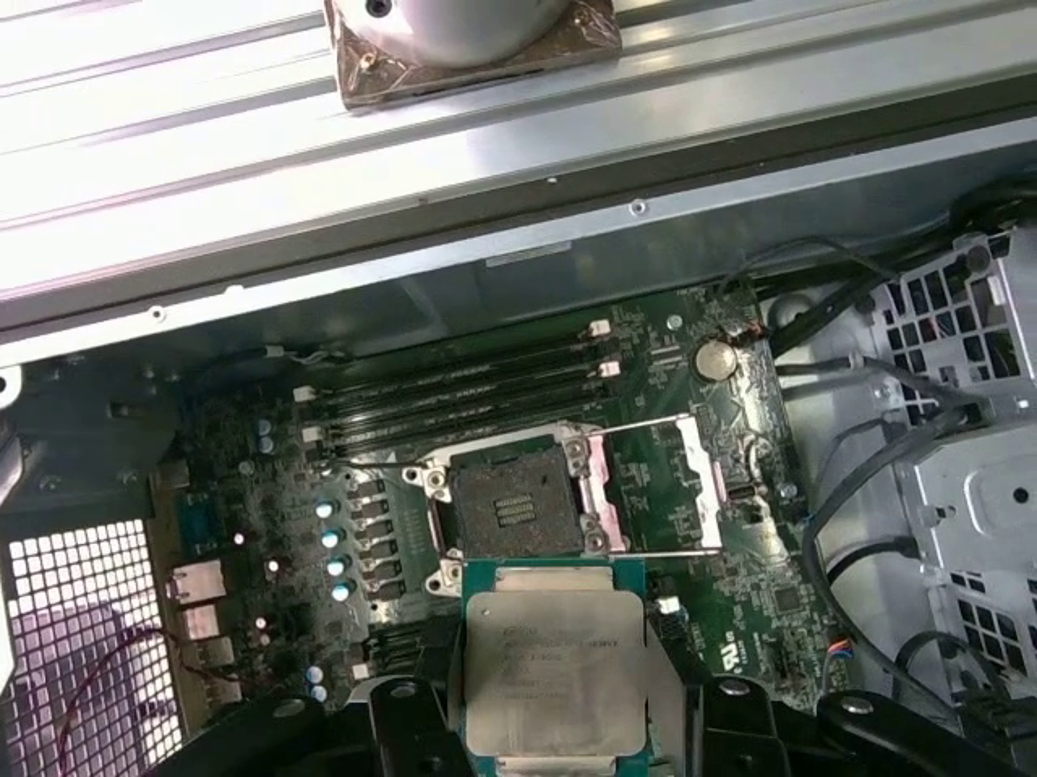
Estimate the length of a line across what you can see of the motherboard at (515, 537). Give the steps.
True size ≈ 30.3 cm
Edges: (177, 596), (804, 488)
Size in the image = sqrt((804 - 177)^2 + (596 - 488)^2) = 636 px
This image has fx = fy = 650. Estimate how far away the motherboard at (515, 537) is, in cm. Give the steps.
Distance from the camera = focal length * true size / size in the image = 650 * 30.3 / 636 = 31.0 cm
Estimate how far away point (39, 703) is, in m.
0.213
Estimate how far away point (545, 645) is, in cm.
15.4
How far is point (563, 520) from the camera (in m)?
0.316
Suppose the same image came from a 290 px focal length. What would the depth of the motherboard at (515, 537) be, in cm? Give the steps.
Distance from the camera = focal length * true size / size in the image = 290 * 30.3 / 636 = 13.8 cm
